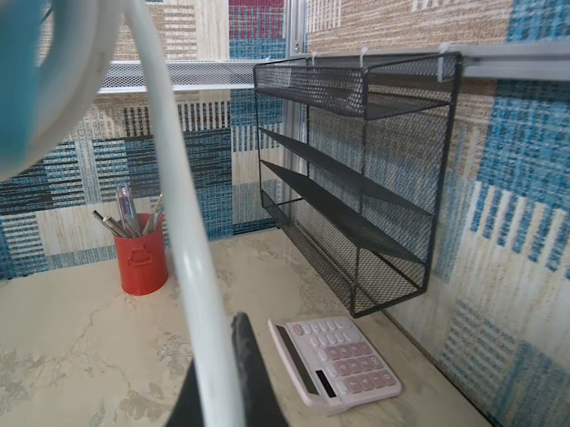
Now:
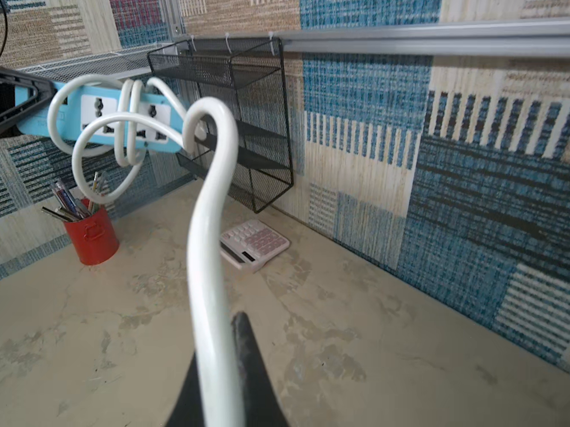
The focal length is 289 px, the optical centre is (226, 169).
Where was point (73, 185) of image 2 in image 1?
[143, 195]
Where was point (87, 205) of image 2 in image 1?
[144, 222]
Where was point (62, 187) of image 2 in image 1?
[127, 194]
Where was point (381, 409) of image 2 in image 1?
out of view
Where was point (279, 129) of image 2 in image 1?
[417, 198]
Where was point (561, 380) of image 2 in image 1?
out of view
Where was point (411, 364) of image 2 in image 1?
out of view
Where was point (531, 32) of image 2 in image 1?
out of view
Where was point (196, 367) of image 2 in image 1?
on the gripper
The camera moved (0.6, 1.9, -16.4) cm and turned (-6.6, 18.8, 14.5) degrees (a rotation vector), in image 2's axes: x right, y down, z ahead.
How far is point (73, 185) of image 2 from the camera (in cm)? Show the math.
Match in image 1: (143, 195)
Lens distortion: small
Corrected for the turn = (143, 195) rotated by (6.6, -18.8, -14.5) degrees = (34, 200)
Shift in x = 34 - 73 = -39 px
Pixels from centre = 34 - 226 = -192 px
Depth = (focal length * move right - pixels from centre * move ahead) / shift = (289 * 0.6 - (-192) * (-16.4)) / (-39) = (173.4 - 3148.8) / (-39) = -2975.4 / (-39) = 76.3 cm
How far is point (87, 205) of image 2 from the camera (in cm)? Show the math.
Match in image 1: (144, 222)
Lens distortion: small
Corrected for the turn = (144, 222) rotated by (6.6, -18.8, -14.5) degrees = (46, 228)
Shift in x = 46 - 87 = -41 px
Pixels from centre = 46 - 226 = -180 px
Depth = (focal length * move right - pixels from centre * move ahead) / shift = (289 * 0.6 - (-180) * (-16.4)) / (-41) = (173.4 - 2952) / (-41) = -2778.6 / (-41) = 67.8 cm
